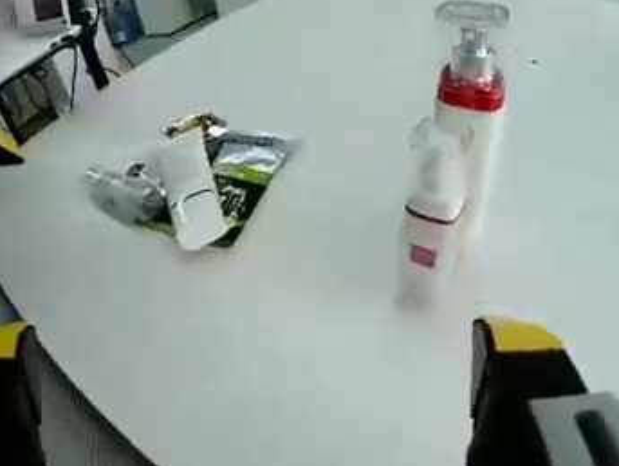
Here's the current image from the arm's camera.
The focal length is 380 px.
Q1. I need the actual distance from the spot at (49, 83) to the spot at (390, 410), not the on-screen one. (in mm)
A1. 2358 millimeters

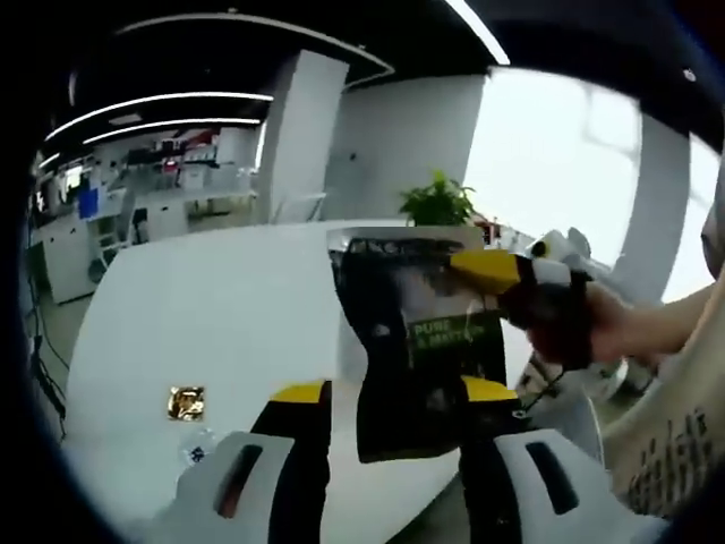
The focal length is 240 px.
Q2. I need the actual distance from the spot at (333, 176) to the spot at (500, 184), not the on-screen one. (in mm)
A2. 2361 millimeters

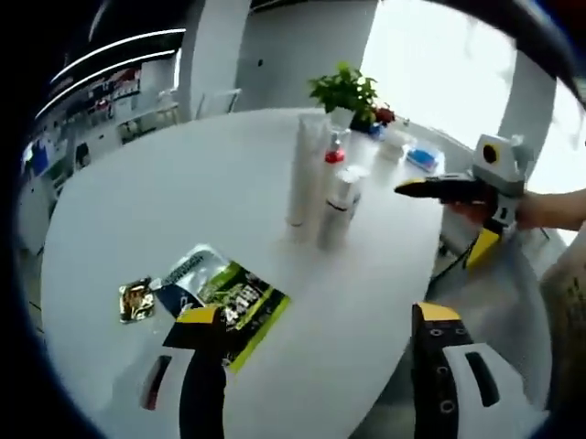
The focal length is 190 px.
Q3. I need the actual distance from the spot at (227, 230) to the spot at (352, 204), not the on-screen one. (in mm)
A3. 198 millimeters

